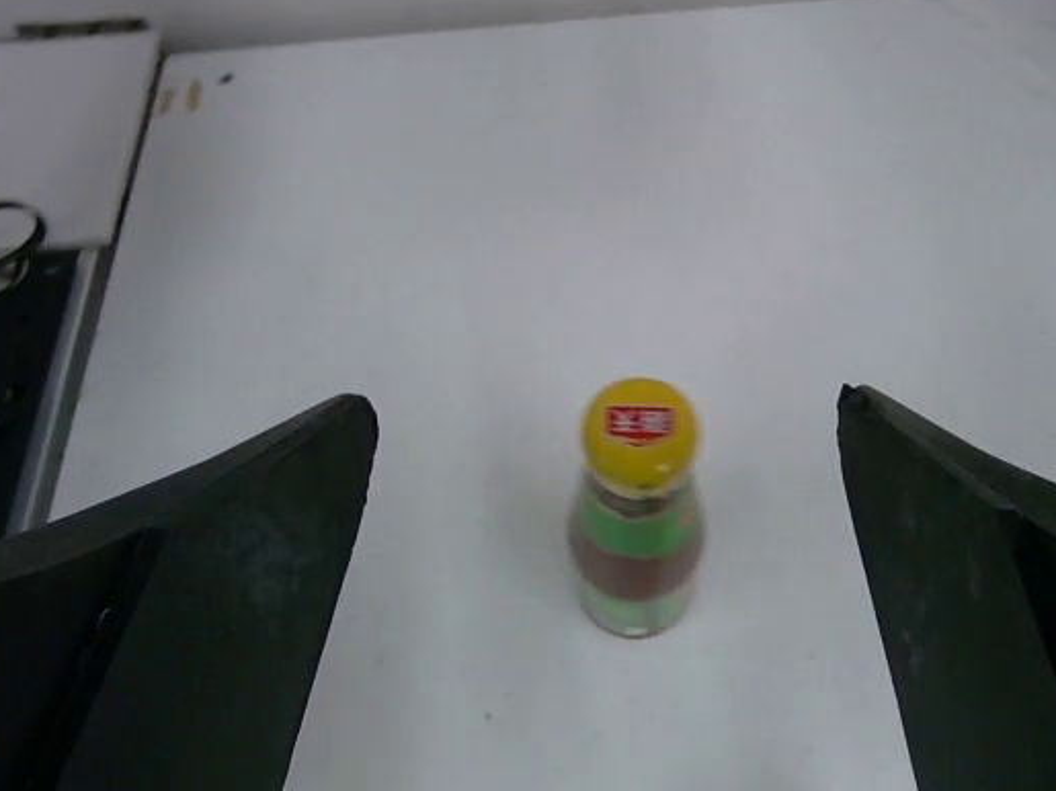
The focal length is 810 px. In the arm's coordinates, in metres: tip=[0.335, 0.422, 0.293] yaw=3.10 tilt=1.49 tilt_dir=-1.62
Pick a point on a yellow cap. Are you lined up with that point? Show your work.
Yellow cap: pixel (640, 423)
Going straight down, the gripper lands at: (597, 684)
Offset right in the picture: about 0.011 m
Offset up in the picture: about 0.032 m
Picture right, in the arm's axes = (cos(yaw), sin(yaw)) = (cos(3.10), sin(3.10)) = (-0.999, 0.042)
Picture up, in the arm's axes = (-sin(yaw), cos(yaw)) = (-0.042, -0.999)
Move = offset right * picture right + offset up * picture up = 0.011 * (-0.999, 0.042) + 0.032 * (-0.042, -0.999) = (-0.012, -0.032) m
Goal = tip + move = (0.335, 0.422) + (-0.012, -0.032) = (0.323, 0.390) m
Length of the move = sqrt((-0.012)^2 + (-0.032)^2) = 0.034 m
Lined up (within 0.02 m)? 0.034 >= 0.02, so no
